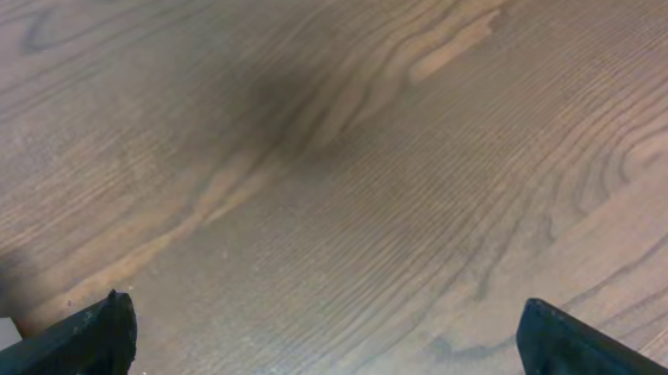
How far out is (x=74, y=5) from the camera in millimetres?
385

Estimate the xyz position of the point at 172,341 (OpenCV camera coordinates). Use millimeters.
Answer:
(-127, 121, 300)

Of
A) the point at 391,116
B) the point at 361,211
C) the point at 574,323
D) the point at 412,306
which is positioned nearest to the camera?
the point at 574,323

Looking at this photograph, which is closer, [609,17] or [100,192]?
[100,192]

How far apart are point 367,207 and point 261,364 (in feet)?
0.491

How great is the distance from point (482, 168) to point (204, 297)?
258 millimetres

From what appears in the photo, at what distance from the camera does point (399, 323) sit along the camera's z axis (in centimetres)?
30.3

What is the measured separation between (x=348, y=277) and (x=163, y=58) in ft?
0.886

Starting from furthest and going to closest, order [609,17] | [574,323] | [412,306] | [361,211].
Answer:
[609,17] → [361,211] → [412,306] → [574,323]

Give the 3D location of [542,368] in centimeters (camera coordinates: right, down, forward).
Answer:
(4.7, 4.0, 8.7)

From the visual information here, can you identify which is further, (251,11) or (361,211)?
(251,11)

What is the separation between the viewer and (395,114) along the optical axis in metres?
0.351

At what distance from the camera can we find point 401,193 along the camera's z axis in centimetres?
33.1

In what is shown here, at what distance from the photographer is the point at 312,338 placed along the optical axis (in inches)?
11.82

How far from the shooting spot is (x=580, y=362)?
0.074 m

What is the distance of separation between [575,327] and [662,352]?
317 mm

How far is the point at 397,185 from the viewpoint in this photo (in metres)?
0.333

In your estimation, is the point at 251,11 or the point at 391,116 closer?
the point at 391,116

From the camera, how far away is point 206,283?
0.312 meters

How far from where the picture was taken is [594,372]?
0.070 m

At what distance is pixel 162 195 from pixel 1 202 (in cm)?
14.3

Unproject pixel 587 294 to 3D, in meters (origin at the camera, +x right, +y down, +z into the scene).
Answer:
(0.202, 0.086, 0.310)

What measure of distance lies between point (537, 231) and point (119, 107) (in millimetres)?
387
